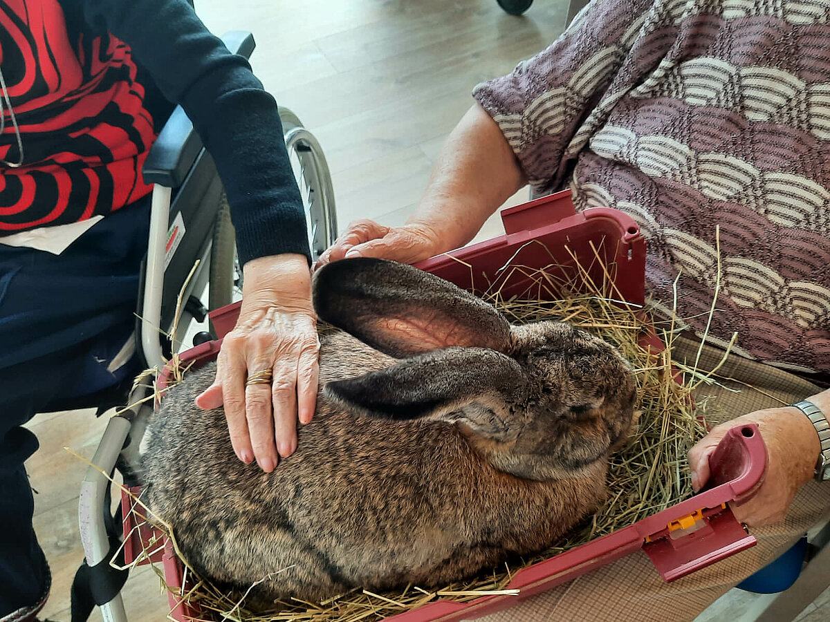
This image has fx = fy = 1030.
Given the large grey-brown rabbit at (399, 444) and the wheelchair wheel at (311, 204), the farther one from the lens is the wheelchair wheel.
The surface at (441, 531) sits 0.84m from the camera.
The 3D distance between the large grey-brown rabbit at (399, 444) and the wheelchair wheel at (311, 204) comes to 0.60m.
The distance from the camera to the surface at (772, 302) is 0.94m.
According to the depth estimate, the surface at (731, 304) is 0.97m from the camera.
